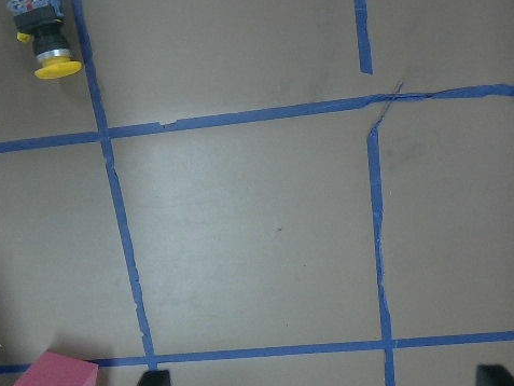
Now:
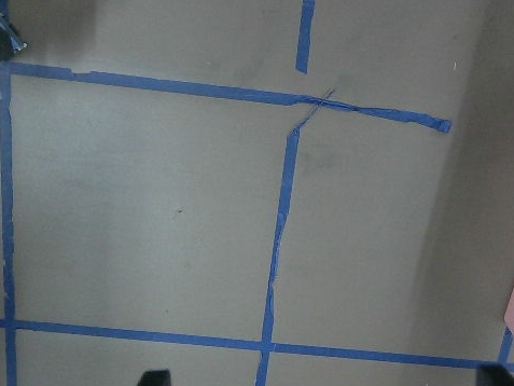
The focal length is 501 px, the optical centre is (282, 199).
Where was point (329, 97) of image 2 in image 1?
[399, 91]
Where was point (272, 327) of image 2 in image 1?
[389, 324]
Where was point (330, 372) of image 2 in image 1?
[458, 360]
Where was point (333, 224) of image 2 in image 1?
[430, 213]
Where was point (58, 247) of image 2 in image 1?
[179, 283]
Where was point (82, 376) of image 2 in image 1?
out of view
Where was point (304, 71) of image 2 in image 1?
[370, 72]
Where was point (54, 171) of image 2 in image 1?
[162, 216]
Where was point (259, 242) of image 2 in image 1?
[360, 244]
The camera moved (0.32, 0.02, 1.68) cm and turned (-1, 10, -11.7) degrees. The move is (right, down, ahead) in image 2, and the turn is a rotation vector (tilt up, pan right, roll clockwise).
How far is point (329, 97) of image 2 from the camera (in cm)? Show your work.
In image 1: (399, 91)
Lens distortion: small
Without the rotation = (399, 91) rotated by (1, -10, 11.7) degrees = (330, 102)
Disparity in y = 102 − 97 = 5 px, too small to triangulate
Depth by eye ≈ 42.4 cm
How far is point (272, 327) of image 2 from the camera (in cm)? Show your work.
In image 1: (389, 324)
Lens distortion: small
Without the rotation = (389, 324) rotated by (1, -10, 11.7) degrees = (274, 323)
Disparity in y = 323 − 327 = -4 px, too small to triangulate
Depth by eye ≈ 47.7 cm
